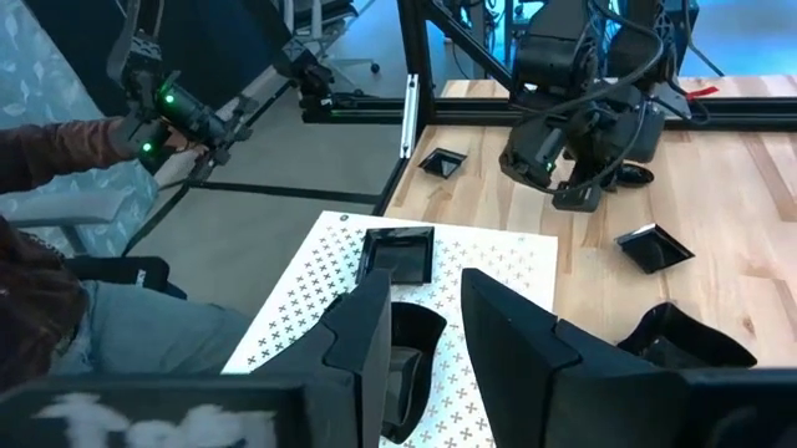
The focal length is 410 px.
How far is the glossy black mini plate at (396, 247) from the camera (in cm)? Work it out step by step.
True size ≈ 6.1 cm
Edges: (361, 255), (432, 255)
Size in pixels = 432 − 361 = 71 px
Distance = focal length × true size ÷ size in pixels = 410 × 6.1 ÷ 71 = 35.2 cm
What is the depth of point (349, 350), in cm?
6.4
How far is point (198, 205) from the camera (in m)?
2.317
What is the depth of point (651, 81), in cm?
63.4
